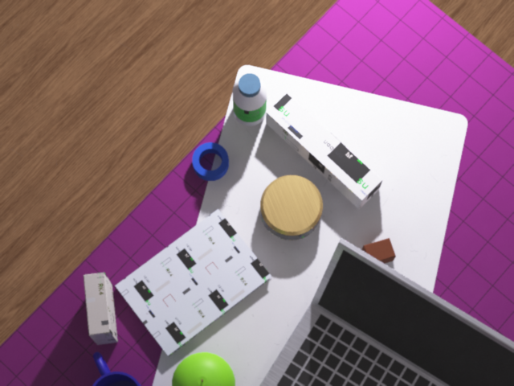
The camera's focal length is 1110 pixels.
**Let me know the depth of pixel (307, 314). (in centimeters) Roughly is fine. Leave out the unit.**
148

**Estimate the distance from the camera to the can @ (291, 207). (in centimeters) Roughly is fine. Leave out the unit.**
150

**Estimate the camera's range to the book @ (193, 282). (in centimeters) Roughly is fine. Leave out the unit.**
149

